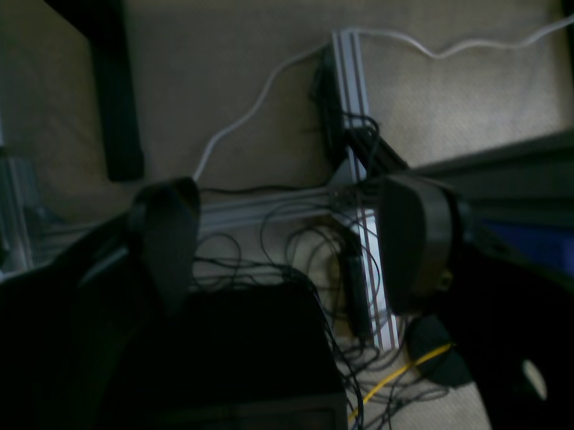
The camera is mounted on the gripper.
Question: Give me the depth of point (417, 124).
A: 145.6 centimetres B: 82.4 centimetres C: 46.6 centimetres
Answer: B

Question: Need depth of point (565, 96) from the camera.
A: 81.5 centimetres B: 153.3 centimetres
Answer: A

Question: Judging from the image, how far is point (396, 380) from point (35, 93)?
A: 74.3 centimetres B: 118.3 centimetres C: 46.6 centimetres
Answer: B

